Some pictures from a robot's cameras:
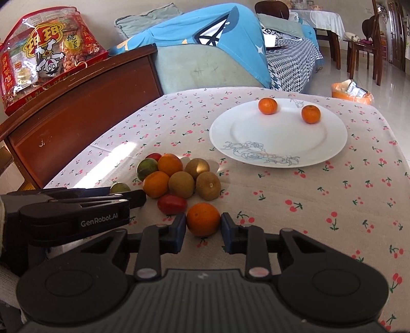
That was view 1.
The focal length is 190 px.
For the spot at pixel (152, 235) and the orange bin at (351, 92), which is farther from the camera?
orange bin at (351, 92)
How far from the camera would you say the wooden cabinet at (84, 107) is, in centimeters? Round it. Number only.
37
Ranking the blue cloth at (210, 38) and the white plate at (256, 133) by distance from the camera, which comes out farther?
blue cloth
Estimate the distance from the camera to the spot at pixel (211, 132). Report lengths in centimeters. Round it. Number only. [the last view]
28
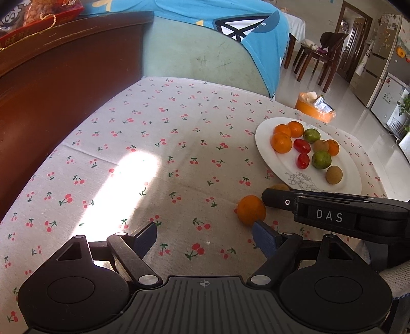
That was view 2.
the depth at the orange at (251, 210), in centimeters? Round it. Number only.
18
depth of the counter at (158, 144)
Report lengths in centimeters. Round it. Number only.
25
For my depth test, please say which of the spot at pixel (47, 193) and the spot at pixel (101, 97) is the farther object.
spot at pixel (101, 97)
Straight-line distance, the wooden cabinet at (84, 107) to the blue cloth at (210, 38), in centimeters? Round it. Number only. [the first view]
34
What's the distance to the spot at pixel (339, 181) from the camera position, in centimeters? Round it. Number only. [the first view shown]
17
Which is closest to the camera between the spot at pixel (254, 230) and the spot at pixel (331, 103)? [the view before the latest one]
spot at pixel (254, 230)
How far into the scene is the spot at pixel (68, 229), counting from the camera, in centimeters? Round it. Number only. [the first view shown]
9
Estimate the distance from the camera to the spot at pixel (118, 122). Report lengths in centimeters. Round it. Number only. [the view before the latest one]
45
